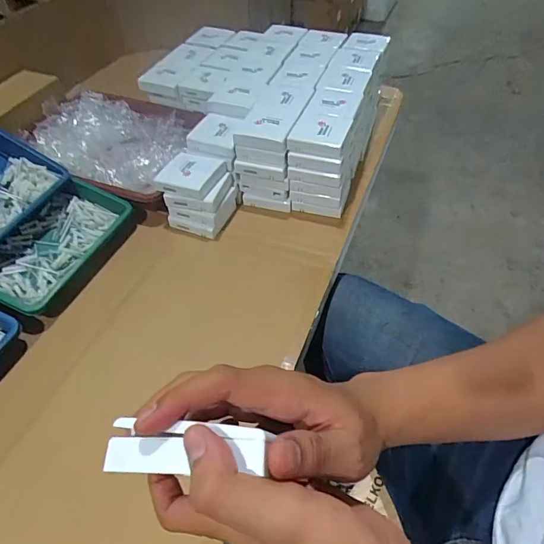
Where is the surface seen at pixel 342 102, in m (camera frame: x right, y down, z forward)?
(0.118, -0.283, 0.683)

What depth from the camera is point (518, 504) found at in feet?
1.05

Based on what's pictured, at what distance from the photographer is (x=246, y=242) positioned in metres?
0.66

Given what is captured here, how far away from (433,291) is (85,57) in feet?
4.61

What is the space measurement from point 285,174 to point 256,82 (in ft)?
0.66

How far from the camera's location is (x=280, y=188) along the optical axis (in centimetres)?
67.5

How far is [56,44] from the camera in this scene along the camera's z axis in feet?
3.94

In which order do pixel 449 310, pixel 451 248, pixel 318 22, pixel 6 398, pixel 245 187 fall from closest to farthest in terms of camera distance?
1. pixel 6 398
2. pixel 245 187
3. pixel 449 310
4. pixel 451 248
5. pixel 318 22

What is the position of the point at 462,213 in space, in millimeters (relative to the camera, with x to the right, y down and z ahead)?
(812, -249, 1739)

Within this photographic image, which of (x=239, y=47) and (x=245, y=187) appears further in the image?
(x=239, y=47)

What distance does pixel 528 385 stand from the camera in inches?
12.61

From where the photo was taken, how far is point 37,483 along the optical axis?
1.706 ft

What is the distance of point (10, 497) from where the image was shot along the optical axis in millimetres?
498

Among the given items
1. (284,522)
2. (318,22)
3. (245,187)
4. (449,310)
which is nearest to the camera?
(284,522)

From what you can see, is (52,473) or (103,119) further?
(103,119)

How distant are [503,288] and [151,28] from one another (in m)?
1.46

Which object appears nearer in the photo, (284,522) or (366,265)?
(284,522)

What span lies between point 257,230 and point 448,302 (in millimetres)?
1071

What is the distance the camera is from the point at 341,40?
84.2cm

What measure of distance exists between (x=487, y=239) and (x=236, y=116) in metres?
1.39

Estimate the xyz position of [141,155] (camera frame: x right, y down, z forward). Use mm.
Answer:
(-240, -214, 749)

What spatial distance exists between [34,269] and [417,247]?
140.7cm

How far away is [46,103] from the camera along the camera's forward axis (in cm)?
78.0
